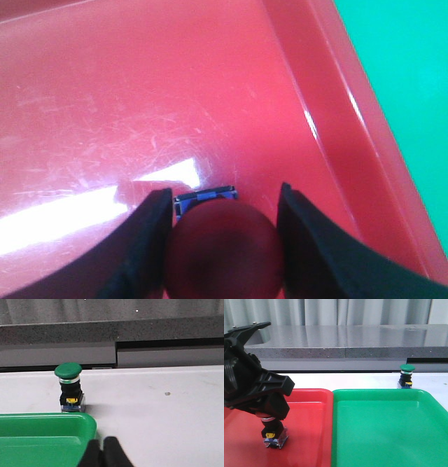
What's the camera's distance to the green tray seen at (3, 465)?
35.3 cm
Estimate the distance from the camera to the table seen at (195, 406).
43.5 cm
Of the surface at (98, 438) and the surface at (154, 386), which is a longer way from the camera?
the surface at (154, 386)
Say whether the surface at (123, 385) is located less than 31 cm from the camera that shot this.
no
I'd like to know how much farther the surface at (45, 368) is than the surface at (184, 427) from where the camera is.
17.9 cm
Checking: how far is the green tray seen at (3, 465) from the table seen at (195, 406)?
27.9 cm
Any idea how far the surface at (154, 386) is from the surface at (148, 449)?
15.2 cm
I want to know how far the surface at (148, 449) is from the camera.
36.3 cm
